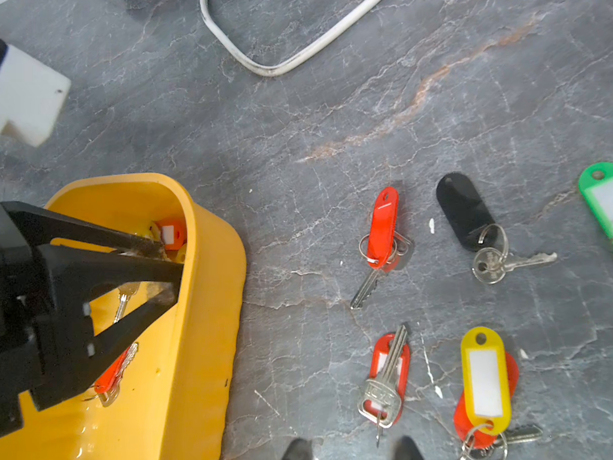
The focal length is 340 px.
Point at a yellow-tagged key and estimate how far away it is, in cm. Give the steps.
Location: (483, 347)
Endpoints: (464, 383), (507, 379)
Apparent size = √((507 − 464)² + (383 − 379)²) = 43 px
Real size ≈ 2.1 cm
Distance from the camera = focal length × real size ÷ apparent size = 340 × 2.1 ÷ 43 = 16.6 cm
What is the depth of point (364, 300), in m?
0.213
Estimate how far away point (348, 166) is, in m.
0.237
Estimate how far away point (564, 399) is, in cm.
16.6
